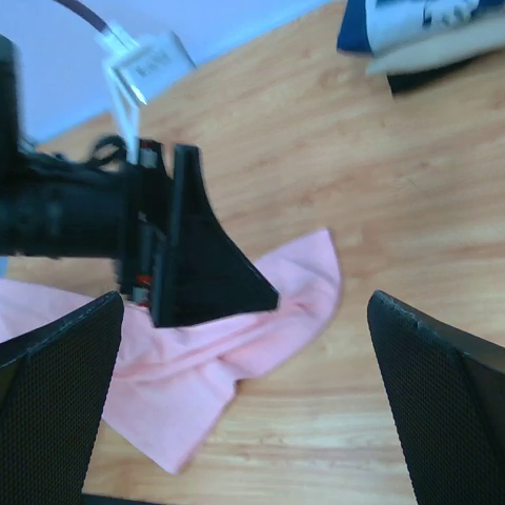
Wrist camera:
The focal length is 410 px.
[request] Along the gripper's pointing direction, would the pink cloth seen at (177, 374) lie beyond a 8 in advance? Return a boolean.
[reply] False
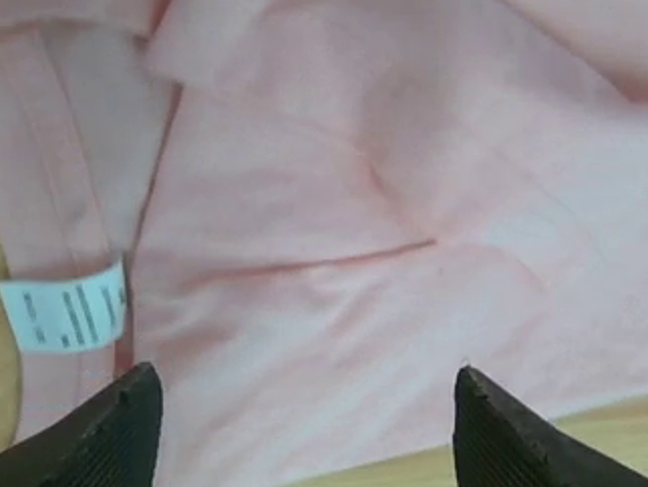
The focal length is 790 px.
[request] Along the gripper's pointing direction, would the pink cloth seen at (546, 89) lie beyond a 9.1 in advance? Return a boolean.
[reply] False
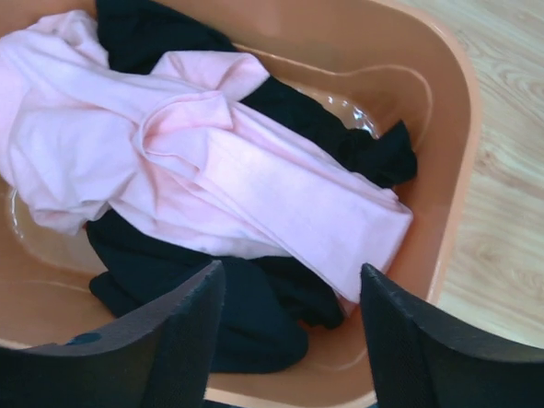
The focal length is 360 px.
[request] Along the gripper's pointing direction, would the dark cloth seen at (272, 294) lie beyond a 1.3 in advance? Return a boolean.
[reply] True
